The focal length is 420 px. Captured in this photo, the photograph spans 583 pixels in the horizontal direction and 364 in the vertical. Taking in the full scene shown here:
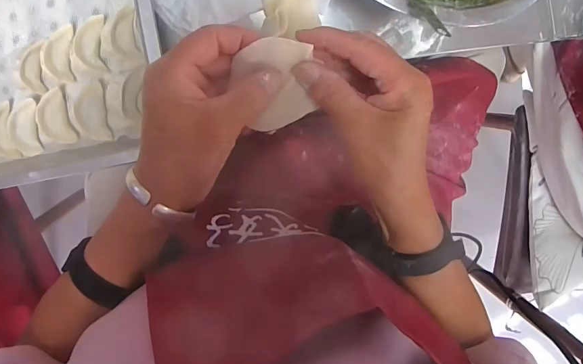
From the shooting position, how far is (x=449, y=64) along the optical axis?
0.48 m

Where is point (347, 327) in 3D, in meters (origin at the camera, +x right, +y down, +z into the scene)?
(0.028, 0.073, 0.198)

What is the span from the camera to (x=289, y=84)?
0.28m

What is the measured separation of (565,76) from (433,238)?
0.39m

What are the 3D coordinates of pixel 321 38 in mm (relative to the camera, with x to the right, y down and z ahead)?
(19, -90, 253)

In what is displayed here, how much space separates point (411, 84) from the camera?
245 millimetres

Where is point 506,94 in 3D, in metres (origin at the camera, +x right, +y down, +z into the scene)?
(0.564, -0.206, 0.972)

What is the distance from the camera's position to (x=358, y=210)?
13.52 inches

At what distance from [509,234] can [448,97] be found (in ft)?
1.13

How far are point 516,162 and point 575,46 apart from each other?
0.22 meters

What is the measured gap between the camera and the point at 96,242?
258 mm

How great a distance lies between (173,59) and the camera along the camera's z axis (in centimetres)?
23.6

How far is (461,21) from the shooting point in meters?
0.29

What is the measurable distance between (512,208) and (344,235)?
469mm

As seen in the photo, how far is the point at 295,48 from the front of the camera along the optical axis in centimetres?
25.6

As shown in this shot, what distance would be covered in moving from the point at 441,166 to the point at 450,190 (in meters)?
0.03

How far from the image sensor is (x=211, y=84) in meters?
0.28

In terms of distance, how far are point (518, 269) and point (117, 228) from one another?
0.68 m
